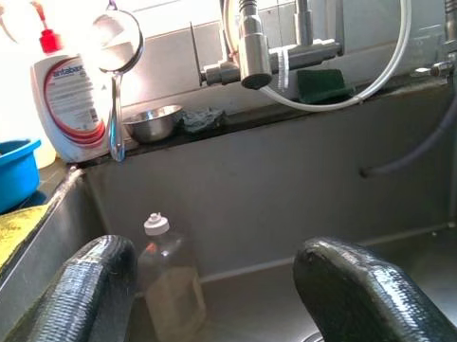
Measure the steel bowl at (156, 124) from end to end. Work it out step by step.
Actual size ≈ 7.1 cm
Edges: (128, 132), (180, 118)
Apparent size = √((180 - 128)² + (132 - 118)²) = 54 px
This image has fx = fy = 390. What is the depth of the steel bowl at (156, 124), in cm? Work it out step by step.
Depth = focal length · actual size / apparent size = 390 · 7.1 / 54 = 51.3 cm
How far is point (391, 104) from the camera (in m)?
0.503
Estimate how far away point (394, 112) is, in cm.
50.8
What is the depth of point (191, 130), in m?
0.503
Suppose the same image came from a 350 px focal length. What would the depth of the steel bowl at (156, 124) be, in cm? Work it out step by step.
Depth = focal length · actual size / apparent size = 350 · 7.1 / 54 = 46.0 cm
